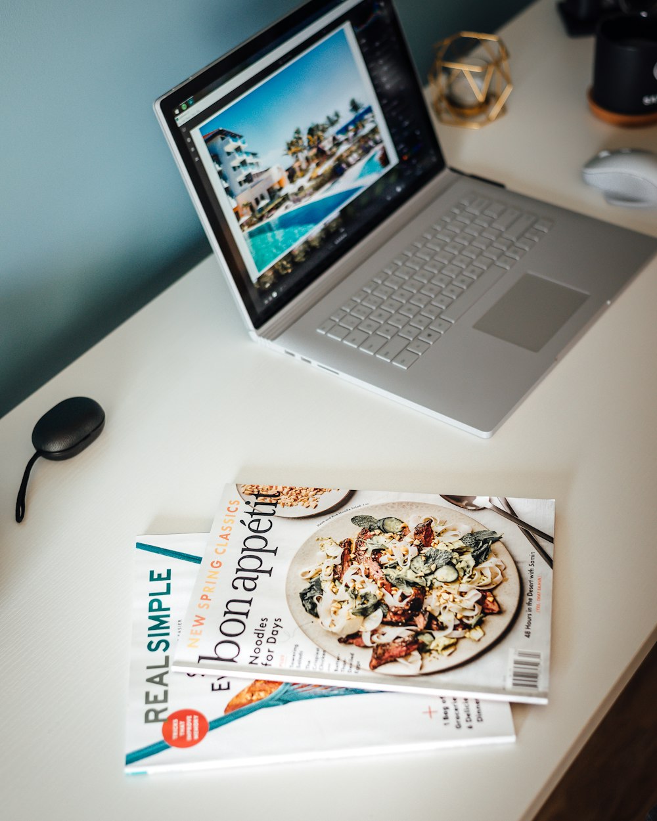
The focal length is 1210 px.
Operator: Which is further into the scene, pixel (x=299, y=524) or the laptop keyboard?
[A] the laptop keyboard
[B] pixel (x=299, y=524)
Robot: A
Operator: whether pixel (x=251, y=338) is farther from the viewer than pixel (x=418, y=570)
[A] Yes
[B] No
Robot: A
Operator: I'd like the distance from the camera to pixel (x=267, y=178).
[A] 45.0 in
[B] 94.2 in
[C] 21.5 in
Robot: A
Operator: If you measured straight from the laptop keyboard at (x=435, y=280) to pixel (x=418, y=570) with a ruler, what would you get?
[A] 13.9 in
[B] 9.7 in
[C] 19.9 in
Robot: A
